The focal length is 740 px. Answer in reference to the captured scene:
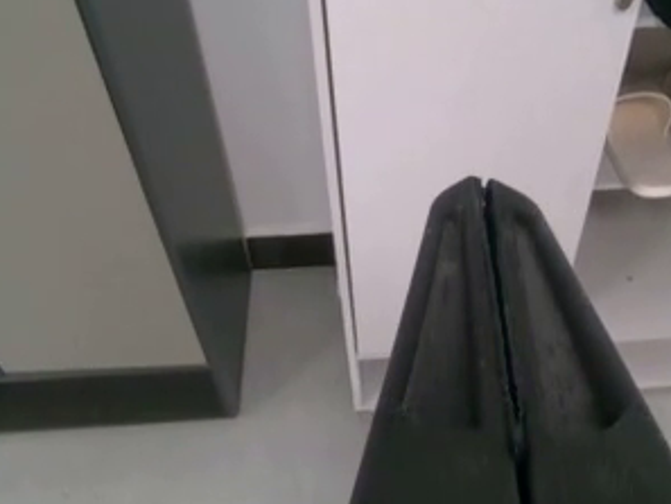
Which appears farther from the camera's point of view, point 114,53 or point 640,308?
point 640,308

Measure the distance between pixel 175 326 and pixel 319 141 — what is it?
368mm

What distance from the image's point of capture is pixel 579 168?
78.6 cm

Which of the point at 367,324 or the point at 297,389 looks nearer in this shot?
the point at 367,324

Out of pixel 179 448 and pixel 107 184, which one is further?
pixel 179 448

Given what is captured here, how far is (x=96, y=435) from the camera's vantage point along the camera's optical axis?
3.899 feet

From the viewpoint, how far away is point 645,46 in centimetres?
101.0

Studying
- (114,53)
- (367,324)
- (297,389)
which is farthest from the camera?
(297,389)

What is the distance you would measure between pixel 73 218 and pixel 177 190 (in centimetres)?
11.6

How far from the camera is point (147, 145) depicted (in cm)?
77.9

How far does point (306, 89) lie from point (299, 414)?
0.49 m

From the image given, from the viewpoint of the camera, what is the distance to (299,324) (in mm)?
1278

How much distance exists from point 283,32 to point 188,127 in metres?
0.19

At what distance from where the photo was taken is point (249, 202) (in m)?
1.27

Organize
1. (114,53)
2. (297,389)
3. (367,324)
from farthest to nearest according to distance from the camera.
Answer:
(297,389) → (367,324) → (114,53)

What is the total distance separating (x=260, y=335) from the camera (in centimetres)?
126.8

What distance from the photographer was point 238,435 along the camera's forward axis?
3.838 ft

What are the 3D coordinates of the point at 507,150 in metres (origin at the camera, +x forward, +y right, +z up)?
(0.762, 0.177, 0.105)

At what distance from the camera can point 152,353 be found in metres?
1.03

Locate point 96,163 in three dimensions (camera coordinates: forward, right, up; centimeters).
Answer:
(76.3, -23.3, 8.7)

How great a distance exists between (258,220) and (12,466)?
0.52 meters

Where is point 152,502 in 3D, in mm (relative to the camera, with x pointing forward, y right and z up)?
(1118, -260, -359)

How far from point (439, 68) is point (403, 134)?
8.4cm
